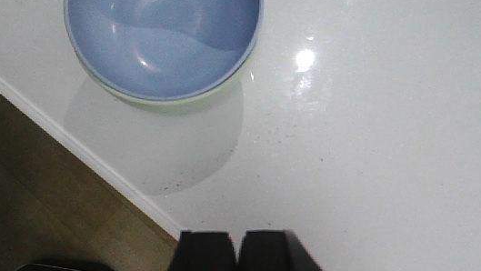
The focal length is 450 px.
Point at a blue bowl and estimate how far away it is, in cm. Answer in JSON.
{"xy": [164, 9], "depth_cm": 36.2}
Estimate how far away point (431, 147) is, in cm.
34.6
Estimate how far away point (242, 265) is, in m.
0.101
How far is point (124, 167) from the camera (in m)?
0.342
